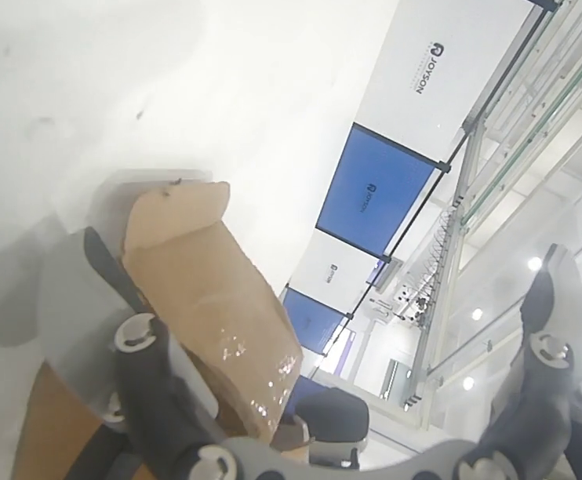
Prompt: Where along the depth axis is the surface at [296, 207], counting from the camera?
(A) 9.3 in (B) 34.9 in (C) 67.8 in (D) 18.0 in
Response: D

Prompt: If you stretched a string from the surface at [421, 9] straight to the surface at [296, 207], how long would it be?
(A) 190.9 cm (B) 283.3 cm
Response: B

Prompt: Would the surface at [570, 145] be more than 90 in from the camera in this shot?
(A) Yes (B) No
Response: A

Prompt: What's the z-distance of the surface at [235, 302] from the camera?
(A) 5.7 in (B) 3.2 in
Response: A

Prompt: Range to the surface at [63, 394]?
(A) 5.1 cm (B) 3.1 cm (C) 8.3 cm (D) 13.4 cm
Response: D

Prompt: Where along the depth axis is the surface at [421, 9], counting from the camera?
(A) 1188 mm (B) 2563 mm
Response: B

